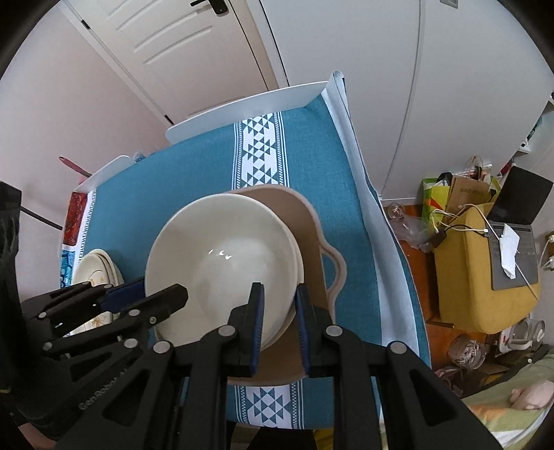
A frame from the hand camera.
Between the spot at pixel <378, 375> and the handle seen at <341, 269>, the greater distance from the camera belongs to the handle seen at <341, 269>.
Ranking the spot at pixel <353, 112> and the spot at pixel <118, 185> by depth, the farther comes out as the spot at pixel <353, 112>.
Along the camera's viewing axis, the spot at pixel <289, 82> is 14.9 inches out.
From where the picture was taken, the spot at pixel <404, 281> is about 5.3 inches away.
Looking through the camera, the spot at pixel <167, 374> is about 2.0 inches away.
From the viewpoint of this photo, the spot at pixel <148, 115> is 42.4 inches away.
